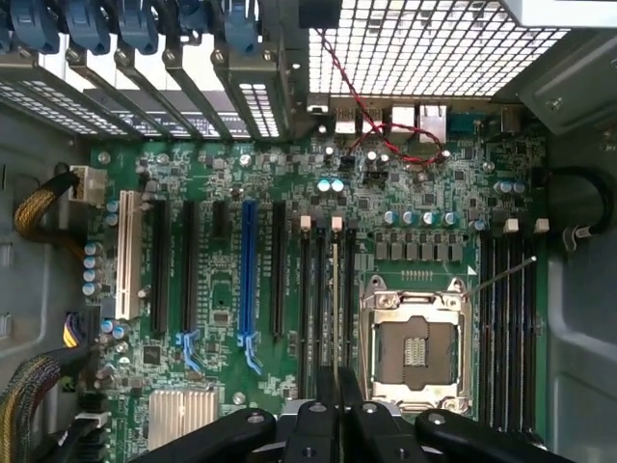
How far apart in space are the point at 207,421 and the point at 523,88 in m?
0.288

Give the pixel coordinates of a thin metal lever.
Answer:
[500, 272]

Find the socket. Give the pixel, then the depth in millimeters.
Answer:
(415, 352), 261 millimeters

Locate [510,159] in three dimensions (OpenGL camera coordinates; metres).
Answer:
(0.144, 0.054, -0.267)

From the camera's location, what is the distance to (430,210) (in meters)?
0.266

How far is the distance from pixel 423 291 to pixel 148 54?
21.3cm

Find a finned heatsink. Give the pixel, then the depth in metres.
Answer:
(184, 411), 0.257 metres

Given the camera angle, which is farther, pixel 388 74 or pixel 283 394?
pixel 283 394

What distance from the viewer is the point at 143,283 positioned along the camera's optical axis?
0.867ft

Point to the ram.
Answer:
(335, 310)

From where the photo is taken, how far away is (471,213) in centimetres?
26.4

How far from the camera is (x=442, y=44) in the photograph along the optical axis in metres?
0.173

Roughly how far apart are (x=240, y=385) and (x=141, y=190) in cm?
15.3

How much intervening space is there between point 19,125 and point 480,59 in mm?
250

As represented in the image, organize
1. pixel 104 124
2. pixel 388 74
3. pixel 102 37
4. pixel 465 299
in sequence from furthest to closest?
1. pixel 465 299
2. pixel 104 124
3. pixel 388 74
4. pixel 102 37

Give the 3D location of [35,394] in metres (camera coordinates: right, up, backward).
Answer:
(-0.135, -0.078, -0.186)

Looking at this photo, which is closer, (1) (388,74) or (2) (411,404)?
(1) (388,74)

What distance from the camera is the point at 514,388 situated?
0.257 meters

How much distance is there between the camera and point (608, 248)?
0.705ft

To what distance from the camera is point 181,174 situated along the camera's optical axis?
268 millimetres

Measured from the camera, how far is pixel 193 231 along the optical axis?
0.866 feet

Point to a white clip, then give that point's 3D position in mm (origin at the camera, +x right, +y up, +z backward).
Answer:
(336,223), at (19, 8, -246)
